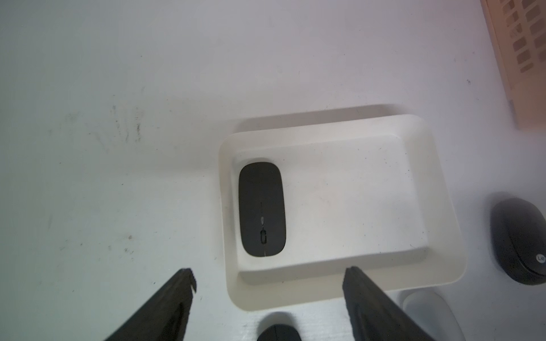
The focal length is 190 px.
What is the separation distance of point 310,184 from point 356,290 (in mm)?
185

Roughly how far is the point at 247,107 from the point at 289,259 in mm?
208

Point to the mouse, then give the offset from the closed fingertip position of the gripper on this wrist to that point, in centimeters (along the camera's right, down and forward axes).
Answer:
(262, 208), offset (-1.0, -0.4, 14.0)

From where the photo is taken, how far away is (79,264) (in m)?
0.244

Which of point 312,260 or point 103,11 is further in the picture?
point 103,11

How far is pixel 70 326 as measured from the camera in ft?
0.759

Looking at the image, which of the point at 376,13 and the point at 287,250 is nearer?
the point at 287,250

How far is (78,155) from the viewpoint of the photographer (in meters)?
0.269

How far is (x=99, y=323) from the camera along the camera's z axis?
0.232 metres

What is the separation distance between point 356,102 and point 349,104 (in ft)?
0.038

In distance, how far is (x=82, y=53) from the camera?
299 mm

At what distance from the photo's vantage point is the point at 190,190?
26.2 cm

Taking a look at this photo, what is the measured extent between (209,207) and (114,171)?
0.465ft

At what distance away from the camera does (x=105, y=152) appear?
10.65 inches

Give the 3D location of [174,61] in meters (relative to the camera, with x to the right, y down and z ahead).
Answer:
(-0.149, -0.157, 0.299)

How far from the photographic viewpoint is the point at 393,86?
29.5 centimetres

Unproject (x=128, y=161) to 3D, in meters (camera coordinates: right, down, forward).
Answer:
(-0.199, -0.009, 0.269)

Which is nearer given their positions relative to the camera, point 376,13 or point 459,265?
point 459,265
